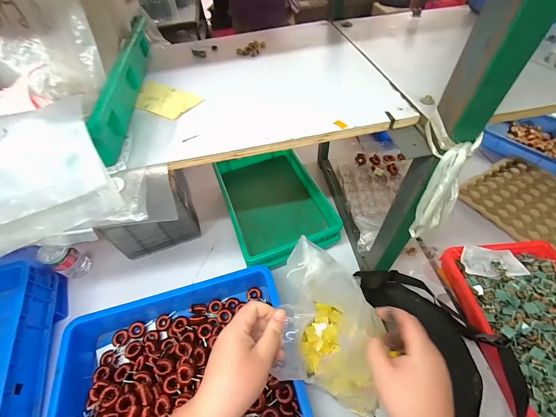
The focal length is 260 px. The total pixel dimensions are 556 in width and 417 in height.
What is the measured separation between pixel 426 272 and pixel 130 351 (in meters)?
0.70

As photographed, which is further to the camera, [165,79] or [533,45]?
[165,79]

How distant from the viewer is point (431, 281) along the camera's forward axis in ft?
2.05

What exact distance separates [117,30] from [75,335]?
23.12 inches

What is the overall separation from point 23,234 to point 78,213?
0.07 metres

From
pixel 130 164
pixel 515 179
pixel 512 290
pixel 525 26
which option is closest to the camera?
pixel 525 26

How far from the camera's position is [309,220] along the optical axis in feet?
2.32

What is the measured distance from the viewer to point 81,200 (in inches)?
10.26

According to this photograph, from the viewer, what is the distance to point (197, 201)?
0.89m

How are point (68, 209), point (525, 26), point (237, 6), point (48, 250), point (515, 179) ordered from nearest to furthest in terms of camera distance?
point (525, 26), point (68, 209), point (48, 250), point (515, 179), point (237, 6)

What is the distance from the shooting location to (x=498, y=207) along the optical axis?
753mm

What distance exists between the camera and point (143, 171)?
1.004 ft

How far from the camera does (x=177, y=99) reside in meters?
0.40

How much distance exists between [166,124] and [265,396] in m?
0.48

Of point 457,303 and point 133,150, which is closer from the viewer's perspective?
point 133,150

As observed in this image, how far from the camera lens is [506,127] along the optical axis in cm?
104.3

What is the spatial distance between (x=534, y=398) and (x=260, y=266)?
541mm

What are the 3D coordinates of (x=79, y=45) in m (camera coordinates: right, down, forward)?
(-0.239, -0.197, 0.311)

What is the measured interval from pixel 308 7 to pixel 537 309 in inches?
90.44

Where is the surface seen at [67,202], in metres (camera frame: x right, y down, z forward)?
(-0.210, -0.006, 0.257)

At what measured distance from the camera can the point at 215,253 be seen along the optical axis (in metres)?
0.72

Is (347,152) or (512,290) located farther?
(347,152)

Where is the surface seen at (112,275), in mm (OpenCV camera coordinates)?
(-437, 178, 678)
